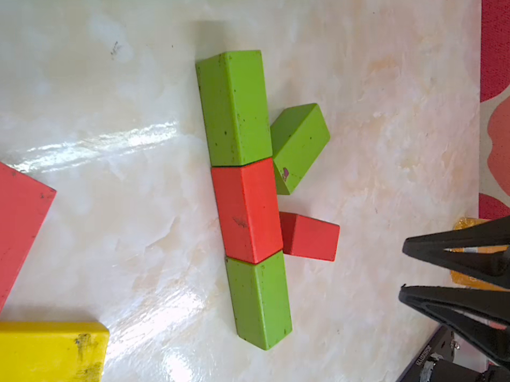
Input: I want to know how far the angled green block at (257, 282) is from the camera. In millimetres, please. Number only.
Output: 236
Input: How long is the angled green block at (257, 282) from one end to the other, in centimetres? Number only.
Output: 5.8
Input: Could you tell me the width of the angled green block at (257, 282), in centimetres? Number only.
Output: 3.9
